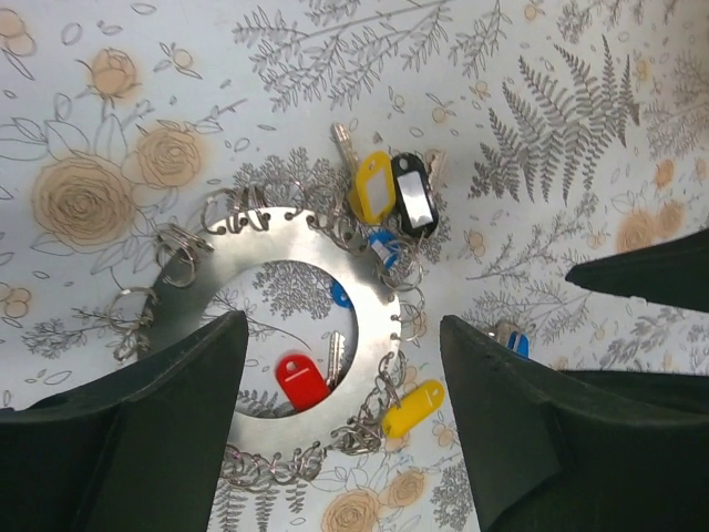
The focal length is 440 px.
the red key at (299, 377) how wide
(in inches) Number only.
0.9
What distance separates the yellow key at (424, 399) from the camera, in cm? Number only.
27.7
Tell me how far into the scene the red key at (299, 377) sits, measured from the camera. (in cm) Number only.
23.9
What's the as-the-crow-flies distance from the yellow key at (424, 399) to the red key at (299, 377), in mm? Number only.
88
